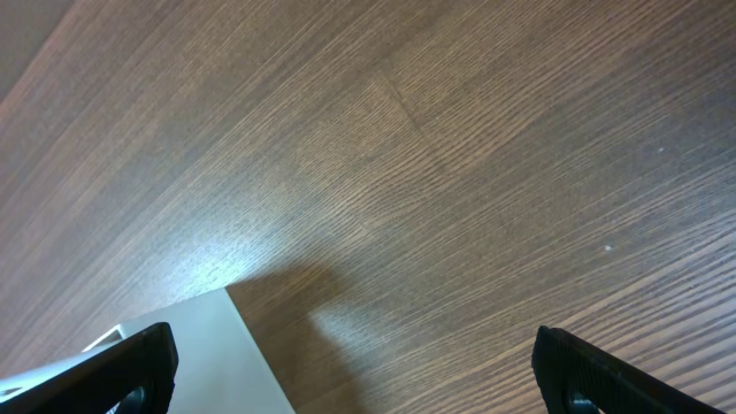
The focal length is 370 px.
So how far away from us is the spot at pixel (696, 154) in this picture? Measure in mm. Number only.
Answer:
223
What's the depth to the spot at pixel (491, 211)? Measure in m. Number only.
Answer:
0.26
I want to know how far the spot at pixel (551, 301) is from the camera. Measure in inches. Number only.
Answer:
10
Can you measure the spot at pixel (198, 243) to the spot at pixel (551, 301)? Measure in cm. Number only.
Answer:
30
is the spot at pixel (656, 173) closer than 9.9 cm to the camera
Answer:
no
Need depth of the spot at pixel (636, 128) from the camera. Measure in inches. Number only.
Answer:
9
